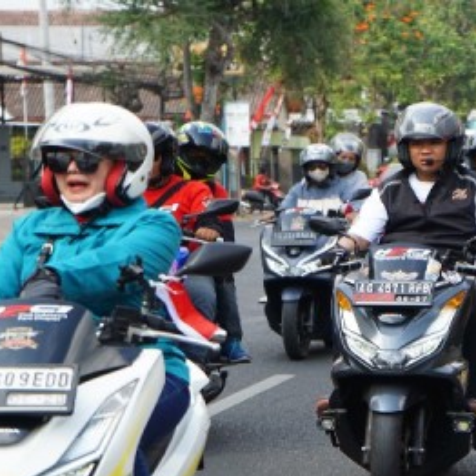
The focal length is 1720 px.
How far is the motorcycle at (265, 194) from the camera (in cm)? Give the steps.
Endpoints: (241, 196), (283, 196)
Real span ≈ 31.0 cm
Apparent span = 283 - 241 = 42 px
Distance from the camera = focal length * real span / apparent span = 1720 * 31.0 / 42 = 1269.5 cm
